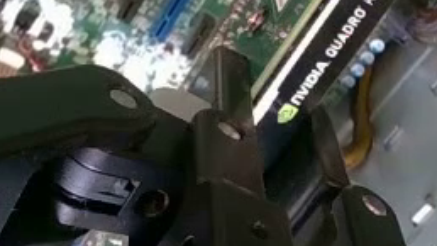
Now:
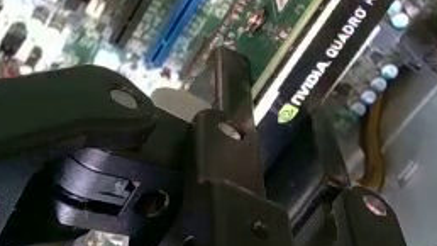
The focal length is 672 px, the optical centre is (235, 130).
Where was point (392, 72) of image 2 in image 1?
[379, 46]
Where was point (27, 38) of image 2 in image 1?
[40, 14]
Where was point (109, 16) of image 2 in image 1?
out of view
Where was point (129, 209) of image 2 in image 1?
on the gripper
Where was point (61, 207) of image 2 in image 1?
on the gripper
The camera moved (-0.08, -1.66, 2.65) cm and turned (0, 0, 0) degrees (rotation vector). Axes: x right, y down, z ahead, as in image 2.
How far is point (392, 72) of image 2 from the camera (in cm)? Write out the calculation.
Match in image 1: (379, 46)
Lens distortion: small
With the camera's turn undone = (379, 46) rotated by (0, 0, 0) degrees = (379, 46)
Shift in y = 46 - 72 = -26 px
Pixels from centre = 46 - 130 = -84 px
Depth = (focal length * move down - pixels from centre * move ahead) / shift = (672 * (-1.66) - (-84) * 2.65) / (-26) = (-1115.52 - (-222.6)) / (-26) = -892.92 / (-26) = 34.3 cm
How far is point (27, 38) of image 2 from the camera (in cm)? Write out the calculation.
Match in image 1: (40, 14)
Lens distortion: small
With the camera's turn undone = (40, 14) rotated by (0, 0, 0) degrees = (40, 14)
Shift in y = 14 - 38 = -24 px
Pixels from centre = 14 - 130 = -116 px
Depth = (focal length * move down - pixels from centre * move ahead) / shift = (672 * (-1.66) - (-116) * 2.65) / (-24) = (-1115.52 - (-307.4)) / (-24) = -808.12 / (-24) = 33.7 cm
